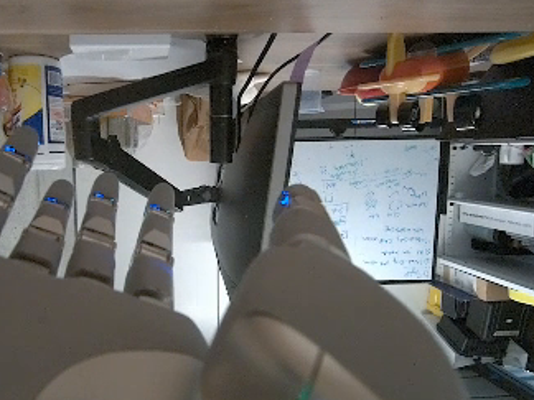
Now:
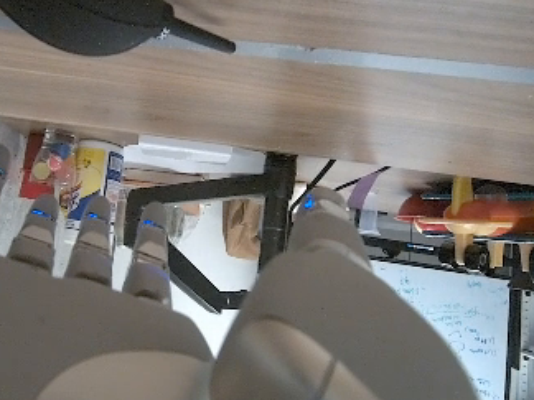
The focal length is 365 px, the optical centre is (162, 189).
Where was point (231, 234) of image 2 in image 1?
[188, 139]
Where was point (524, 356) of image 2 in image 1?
[451, 202]
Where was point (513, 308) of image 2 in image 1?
[442, 163]
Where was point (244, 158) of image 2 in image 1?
[185, 50]
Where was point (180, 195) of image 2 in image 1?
[126, 98]
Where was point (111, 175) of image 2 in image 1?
[51, 91]
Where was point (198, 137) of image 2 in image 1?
[132, 28]
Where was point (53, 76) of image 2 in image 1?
out of view
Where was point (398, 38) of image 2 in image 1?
out of view
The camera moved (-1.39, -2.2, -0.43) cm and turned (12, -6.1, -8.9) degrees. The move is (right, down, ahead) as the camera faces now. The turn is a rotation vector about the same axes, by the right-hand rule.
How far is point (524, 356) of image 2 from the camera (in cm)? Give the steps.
Match in image 1: (451, 202)
Lens distortion: small, but non-square pixels can throw off triangulation
Estimated depth ≈ 176.1 cm
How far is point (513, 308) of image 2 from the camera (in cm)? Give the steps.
Match in image 1: (442, 163)
Lens distortion: small, but non-square pixels can throw off triangulation
Estimated depth ≈ 175.7 cm
